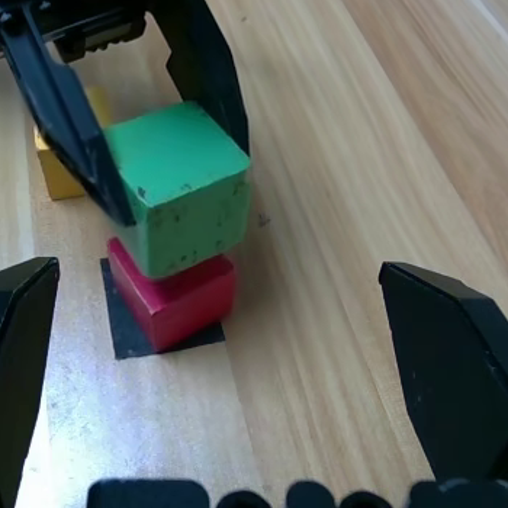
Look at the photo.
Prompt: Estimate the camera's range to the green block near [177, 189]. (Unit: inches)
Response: 7.3 inches

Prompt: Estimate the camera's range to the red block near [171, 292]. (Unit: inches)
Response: 8.9 inches

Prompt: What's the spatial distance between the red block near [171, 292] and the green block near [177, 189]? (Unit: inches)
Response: 2.2 inches

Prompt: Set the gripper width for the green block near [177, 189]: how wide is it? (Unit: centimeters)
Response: 4.3 centimeters

